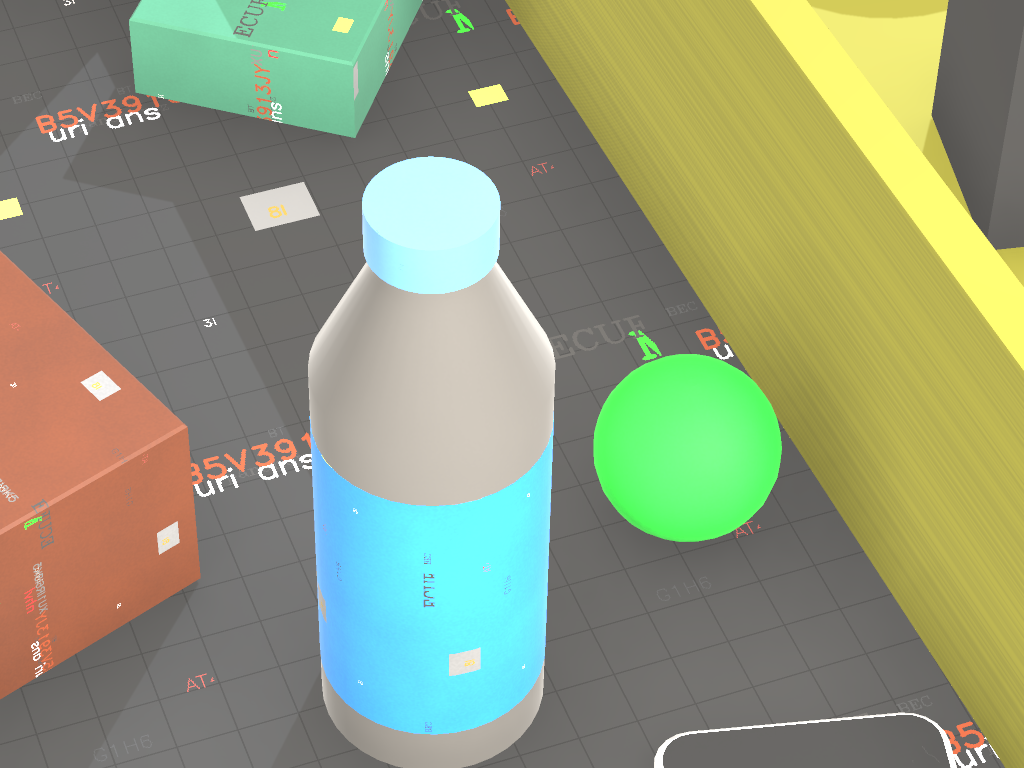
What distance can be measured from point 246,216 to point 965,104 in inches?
8.37

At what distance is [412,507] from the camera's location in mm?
704

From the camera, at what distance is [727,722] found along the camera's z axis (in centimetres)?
78.7

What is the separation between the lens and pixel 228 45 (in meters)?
0.93

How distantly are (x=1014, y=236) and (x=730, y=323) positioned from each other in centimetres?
9.2

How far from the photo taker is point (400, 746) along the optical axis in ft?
2.52

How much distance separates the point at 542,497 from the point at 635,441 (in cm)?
7.7

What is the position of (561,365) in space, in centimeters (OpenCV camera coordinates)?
(1.4, -0.5, 87.3)

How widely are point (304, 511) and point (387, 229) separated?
7.11 inches

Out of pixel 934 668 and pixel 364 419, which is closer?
pixel 364 419

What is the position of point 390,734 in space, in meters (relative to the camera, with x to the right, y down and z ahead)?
(-0.030, 0.086, 0.767)

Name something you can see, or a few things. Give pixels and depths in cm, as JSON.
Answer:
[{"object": "bottle", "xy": [432, 479], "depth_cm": 69.7}]

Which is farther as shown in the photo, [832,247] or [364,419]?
[832,247]

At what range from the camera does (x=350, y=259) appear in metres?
0.90

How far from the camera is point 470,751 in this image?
2.532ft

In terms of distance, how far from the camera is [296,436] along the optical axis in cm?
85.3

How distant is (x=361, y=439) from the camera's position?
69.5 cm

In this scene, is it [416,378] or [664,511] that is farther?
[664,511]
